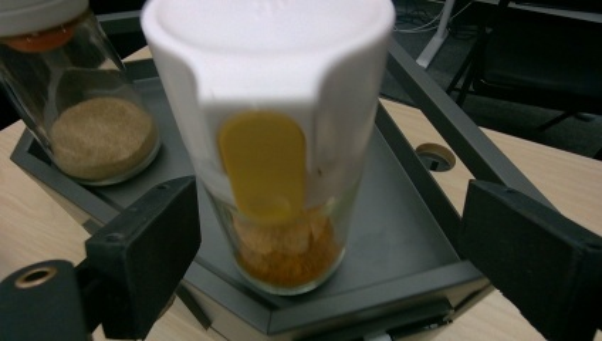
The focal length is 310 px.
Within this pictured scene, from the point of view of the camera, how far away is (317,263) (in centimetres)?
12.5

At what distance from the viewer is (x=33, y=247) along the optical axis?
0.28 meters

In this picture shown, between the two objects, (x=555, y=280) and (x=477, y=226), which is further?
(x=477, y=226)

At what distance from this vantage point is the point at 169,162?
217 mm

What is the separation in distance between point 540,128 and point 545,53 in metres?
0.49

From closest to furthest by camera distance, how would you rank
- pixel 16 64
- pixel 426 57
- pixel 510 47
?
pixel 16 64, pixel 510 47, pixel 426 57

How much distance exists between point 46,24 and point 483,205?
0.649 ft

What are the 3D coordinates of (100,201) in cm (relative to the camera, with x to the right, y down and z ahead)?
(-11.7, 1.8, 17.9)

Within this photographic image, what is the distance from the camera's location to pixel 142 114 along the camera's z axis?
0.650 feet

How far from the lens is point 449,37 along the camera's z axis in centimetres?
226.6

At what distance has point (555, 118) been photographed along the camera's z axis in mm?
1408

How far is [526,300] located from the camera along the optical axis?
0.232 ft

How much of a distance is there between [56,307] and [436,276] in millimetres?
132

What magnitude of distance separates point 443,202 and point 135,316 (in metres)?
0.15

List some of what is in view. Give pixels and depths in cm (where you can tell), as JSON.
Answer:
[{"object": "glass jar", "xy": [274, 155]}, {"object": "dark grey tray", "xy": [396, 213], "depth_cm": 18.2}]

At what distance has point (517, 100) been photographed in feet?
3.33

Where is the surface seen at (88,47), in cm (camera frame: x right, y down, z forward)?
(-11.3, -6.6, 16.4)

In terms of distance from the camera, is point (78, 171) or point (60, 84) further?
point (78, 171)
